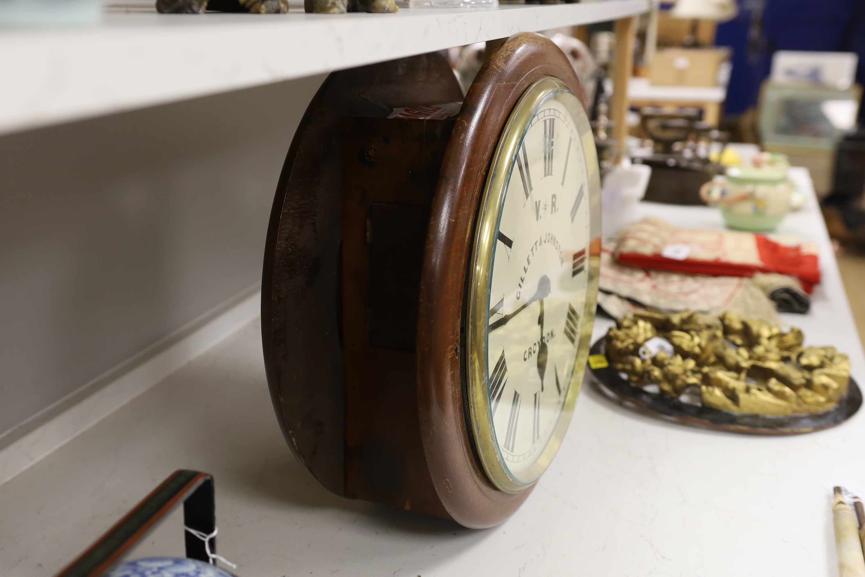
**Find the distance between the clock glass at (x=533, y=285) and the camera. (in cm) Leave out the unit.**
85.2

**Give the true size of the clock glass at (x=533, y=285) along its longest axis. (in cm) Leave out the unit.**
32.0

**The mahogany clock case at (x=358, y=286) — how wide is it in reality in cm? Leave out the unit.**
33.8

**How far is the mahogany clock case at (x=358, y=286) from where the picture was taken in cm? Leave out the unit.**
85.6

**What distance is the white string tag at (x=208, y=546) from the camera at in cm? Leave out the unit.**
69.5

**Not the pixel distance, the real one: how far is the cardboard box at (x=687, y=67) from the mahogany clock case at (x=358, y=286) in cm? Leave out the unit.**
357.3

